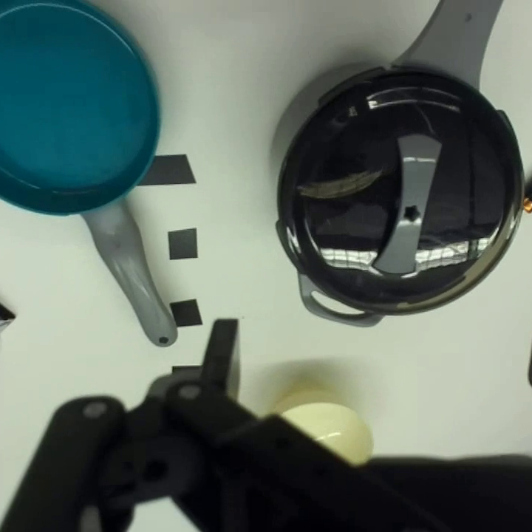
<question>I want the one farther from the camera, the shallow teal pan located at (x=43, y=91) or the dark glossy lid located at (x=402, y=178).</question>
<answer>That's the shallow teal pan.</answer>
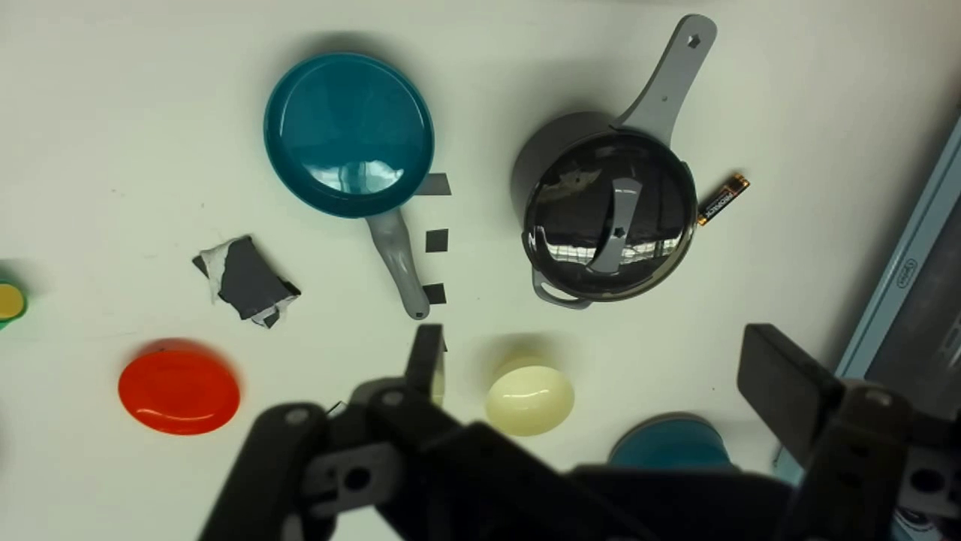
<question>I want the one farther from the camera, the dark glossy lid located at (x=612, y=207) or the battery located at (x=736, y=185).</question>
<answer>That's the battery.</answer>
